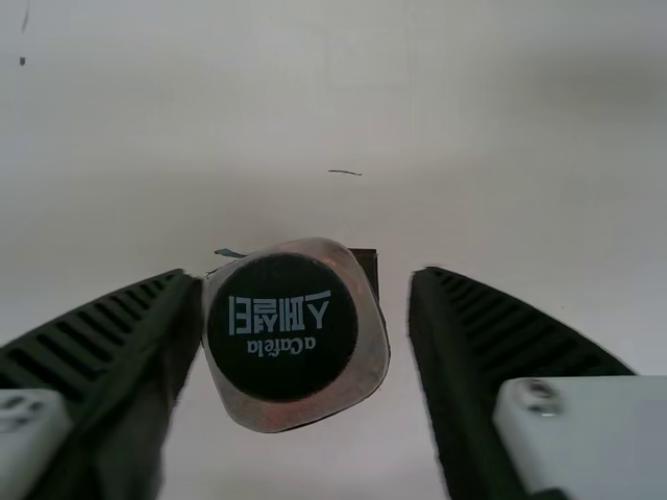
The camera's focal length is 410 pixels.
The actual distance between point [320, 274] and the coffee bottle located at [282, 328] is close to 0.017 meters.
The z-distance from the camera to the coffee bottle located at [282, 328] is 0.103 meters.
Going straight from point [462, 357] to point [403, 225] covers 0.205 meters.
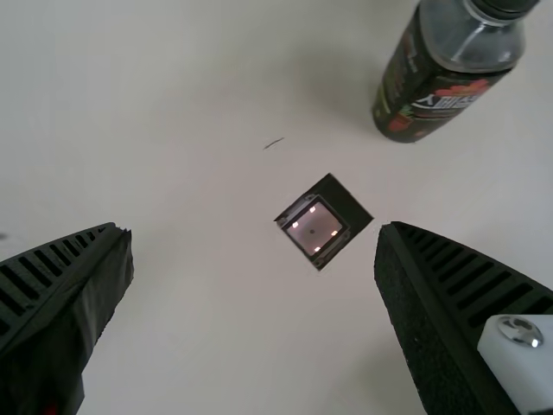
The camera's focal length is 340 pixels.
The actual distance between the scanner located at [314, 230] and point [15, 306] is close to 0.251 meters.
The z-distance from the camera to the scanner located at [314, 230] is 0.308 meters.
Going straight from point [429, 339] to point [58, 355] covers 0.083 meters.
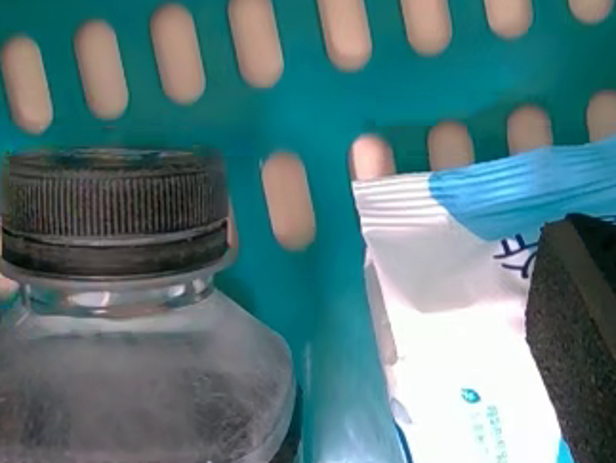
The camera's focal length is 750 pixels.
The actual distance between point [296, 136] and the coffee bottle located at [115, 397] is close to 0.075 meters.
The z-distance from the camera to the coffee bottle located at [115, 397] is 0.112 meters.
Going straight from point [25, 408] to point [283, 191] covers 0.076 meters.
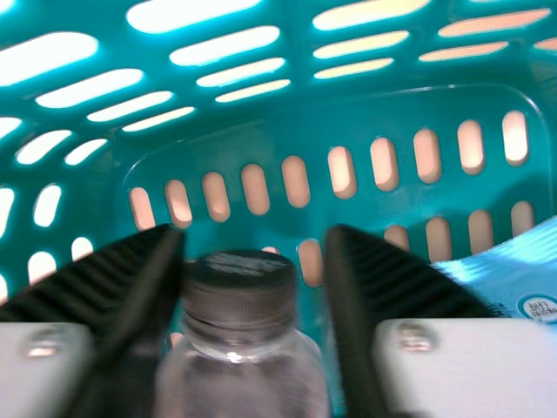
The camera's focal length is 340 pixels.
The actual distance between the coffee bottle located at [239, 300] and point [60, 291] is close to 0.046 meters.
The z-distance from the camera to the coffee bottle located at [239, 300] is 0.098 meters.
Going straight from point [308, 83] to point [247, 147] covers 0.042 meters.
